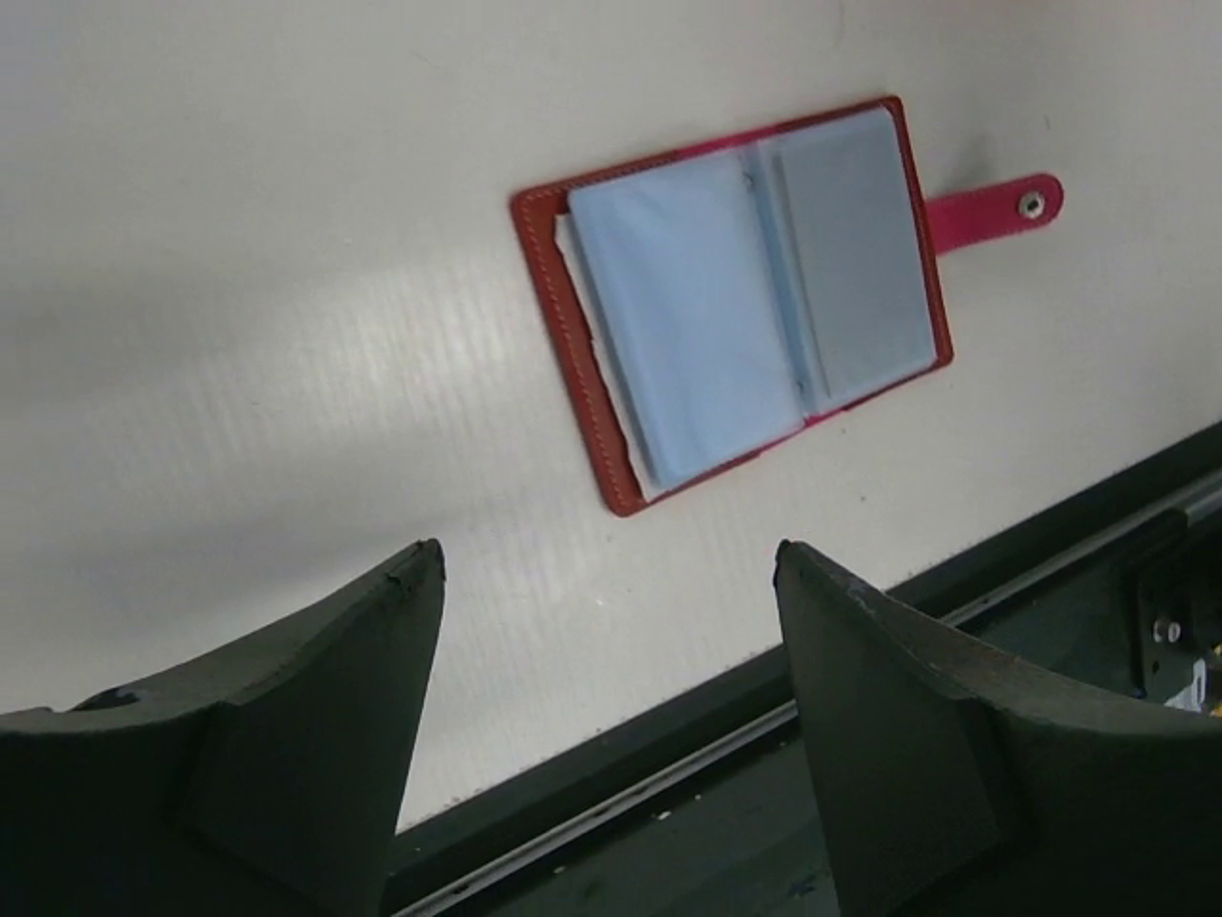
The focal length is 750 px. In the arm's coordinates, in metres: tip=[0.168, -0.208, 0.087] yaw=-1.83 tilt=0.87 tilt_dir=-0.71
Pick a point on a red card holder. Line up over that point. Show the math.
Red card holder: at (1012, 209)
Going straight down, the gripper lands at: (485, 498)
Error right in the picture ≈ 0.208 m
Error up in the picture ≈ 0.100 m
Picture right, in the arm's axes = (cos(yaw), sin(yaw)) = (cos(-1.83), sin(-1.83)) = (-0.256, -0.967)
Picture up, in the arm's axes = (-sin(yaw), cos(yaw)) = (0.967, -0.256)
Move = error right × picture right + error up × picture up = 0.208 × (-0.256, -0.967) + 0.100 × (0.967, -0.256) = (0.043, -0.227) m
Goal = tip + move = (0.168, -0.208) + (0.043, -0.227) = (0.211, -0.435) m
Length of the move = √(0.043² + (-0.227)²) = 0.231 m
Lined up already (within 0.02 m)? 0.231 ≥ 0.02, so no
